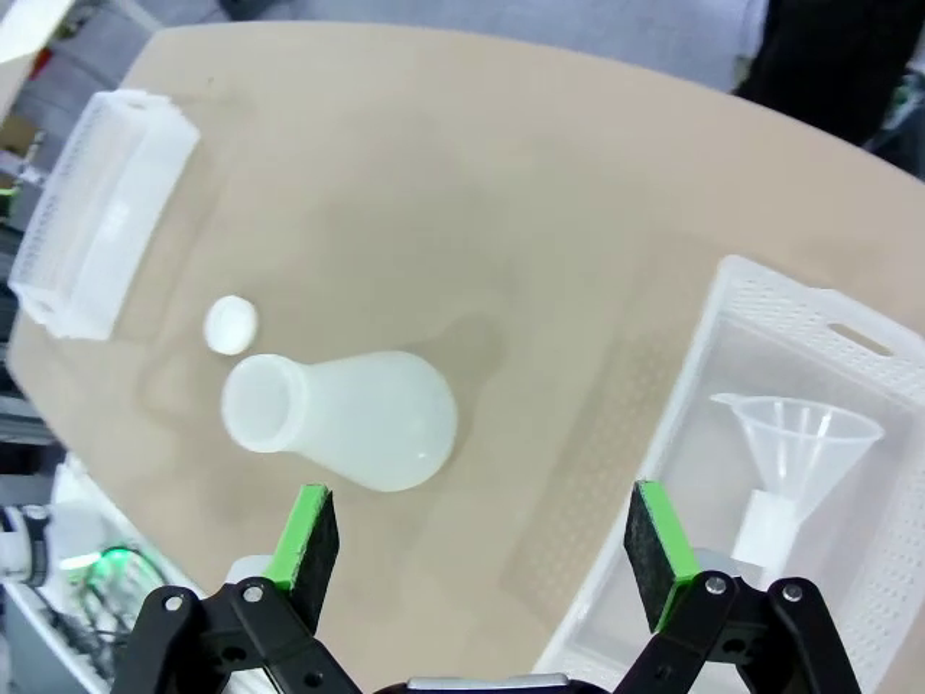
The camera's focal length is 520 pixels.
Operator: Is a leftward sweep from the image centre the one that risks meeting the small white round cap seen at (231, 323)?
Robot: Yes.
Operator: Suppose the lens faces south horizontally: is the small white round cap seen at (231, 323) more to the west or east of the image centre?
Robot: East.
